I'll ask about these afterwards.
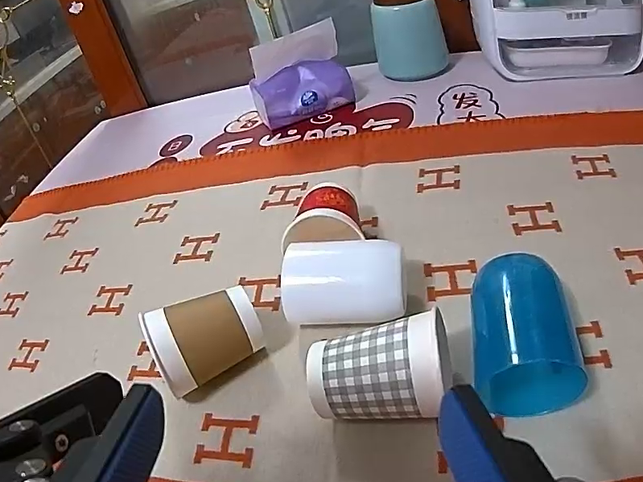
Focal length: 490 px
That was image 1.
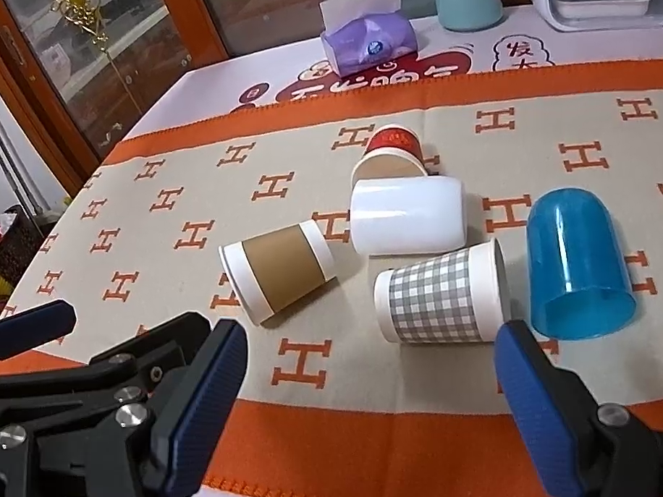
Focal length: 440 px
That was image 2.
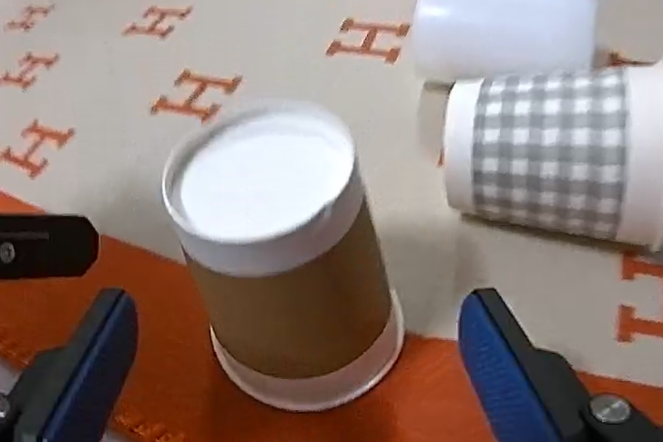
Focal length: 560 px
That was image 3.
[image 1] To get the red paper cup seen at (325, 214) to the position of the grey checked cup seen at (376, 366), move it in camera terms 1.0 in to the right, 3.9 in down and 4.2 in back.
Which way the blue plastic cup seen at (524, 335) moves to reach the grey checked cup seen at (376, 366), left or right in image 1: left.
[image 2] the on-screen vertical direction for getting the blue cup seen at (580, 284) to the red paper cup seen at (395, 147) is up
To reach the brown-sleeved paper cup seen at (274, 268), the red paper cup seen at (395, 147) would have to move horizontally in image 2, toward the left.
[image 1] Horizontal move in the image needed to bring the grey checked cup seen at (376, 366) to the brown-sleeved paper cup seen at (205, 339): left.
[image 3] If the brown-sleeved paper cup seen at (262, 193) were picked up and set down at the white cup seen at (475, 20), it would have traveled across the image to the right.
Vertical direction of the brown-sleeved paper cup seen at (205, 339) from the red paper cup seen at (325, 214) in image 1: down
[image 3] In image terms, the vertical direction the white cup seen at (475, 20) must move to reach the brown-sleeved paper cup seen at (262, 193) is down.
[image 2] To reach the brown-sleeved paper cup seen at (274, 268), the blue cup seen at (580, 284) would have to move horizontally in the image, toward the left.
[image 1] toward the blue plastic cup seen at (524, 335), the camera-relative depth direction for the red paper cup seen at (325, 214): closer
